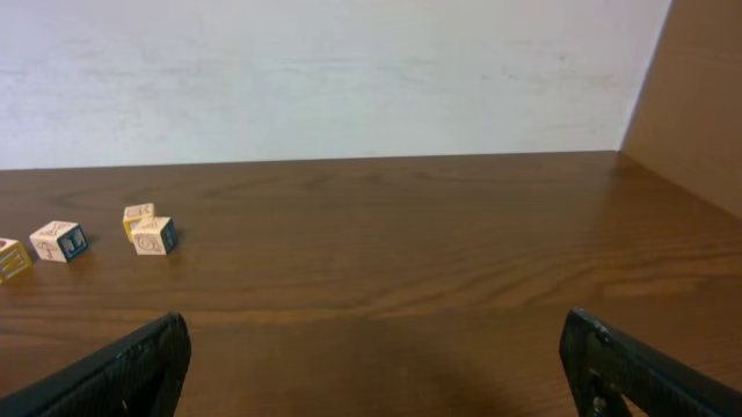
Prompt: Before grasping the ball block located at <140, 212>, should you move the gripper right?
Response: nope

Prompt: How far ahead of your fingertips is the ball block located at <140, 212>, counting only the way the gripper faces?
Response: The approach depth from the fingertips to the ball block located at <140, 212> is about 29.6 cm.

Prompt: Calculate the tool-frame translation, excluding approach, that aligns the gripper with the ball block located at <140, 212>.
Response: The alignment correction needed for the ball block located at <140, 212> in the end effector's frame is 25.1 cm left and 10.5 cm down.

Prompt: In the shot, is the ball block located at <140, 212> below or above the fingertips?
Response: In the shot, the ball block located at <140, 212> is above the fingertips.

